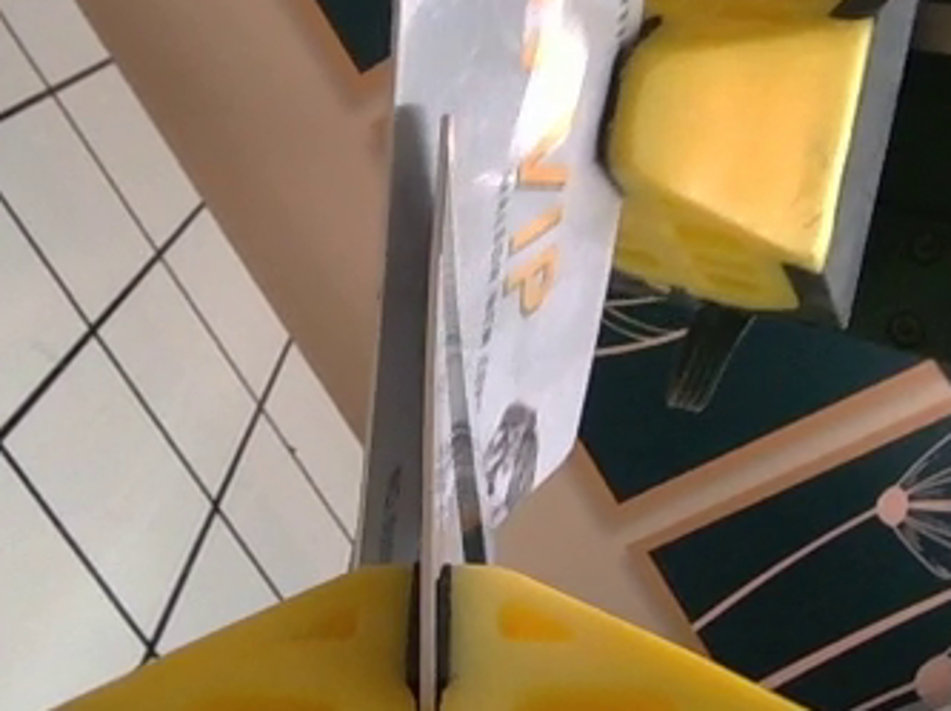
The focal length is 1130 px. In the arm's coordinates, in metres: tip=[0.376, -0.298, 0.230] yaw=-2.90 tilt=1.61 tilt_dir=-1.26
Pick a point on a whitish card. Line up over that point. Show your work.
Whitish card: pixel (504, 152)
Going straight down, the gripper lands: below the image
Gap right in the image ≈ -0.020 m
Gap up in the image ≈ 0.039 m
Image right, in the arm's axes = (cos(yaw), sin(yaw)) = (cos(-2.90), sin(-2.90)) = (-0.971, -0.239)
Image up, in the arm's axes = (-sin(yaw), cos(yaw)) = (0.239, -0.971)
Move = gap right × image right + gap up × image up = -0.020 × (-0.971, -0.239) + 0.039 × (0.239, -0.971) = (0.029, -0.033) m
New position = tip + move = (0.376, -0.298) + (0.029, -0.033) = (0.405, -0.331) m
Length of the move = √(0.029² + (-0.033)²) = 0.044 m
Lined up before moving (within 0.02 m)? 0.044 ≥ 0.02, so no
